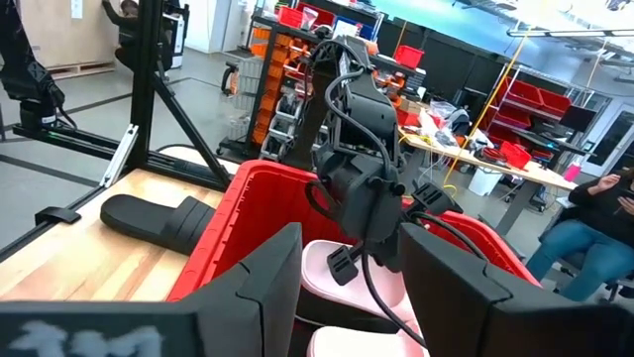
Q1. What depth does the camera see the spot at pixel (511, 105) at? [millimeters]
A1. Looks like 3765 millimeters.

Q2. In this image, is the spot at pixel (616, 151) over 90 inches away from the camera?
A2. Yes

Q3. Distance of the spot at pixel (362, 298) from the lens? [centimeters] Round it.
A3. The spot at pixel (362, 298) sits about 44 centimeters away.

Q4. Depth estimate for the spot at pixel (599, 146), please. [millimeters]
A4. I'd say 4514 millimeters.

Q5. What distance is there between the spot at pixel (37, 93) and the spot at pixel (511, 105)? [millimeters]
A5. I'd say 4294 millimeters.

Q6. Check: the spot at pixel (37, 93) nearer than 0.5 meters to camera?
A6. No

